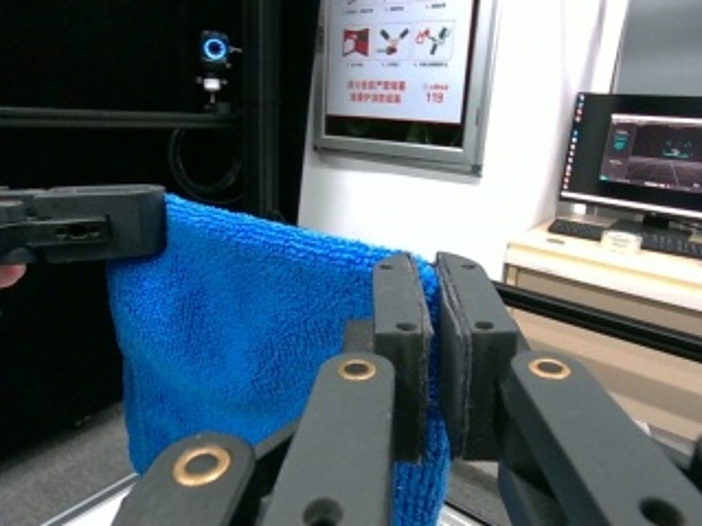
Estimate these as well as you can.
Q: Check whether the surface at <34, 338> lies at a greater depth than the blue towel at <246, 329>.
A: yes
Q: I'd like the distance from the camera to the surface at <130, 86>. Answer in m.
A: Estimated at 1.3 m.
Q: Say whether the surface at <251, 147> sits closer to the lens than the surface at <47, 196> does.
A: no
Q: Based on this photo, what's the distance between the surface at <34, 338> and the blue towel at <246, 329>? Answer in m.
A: Roughly 1.5 m in a straight line.
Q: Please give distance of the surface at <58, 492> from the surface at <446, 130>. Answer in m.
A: I get 1.5 m.
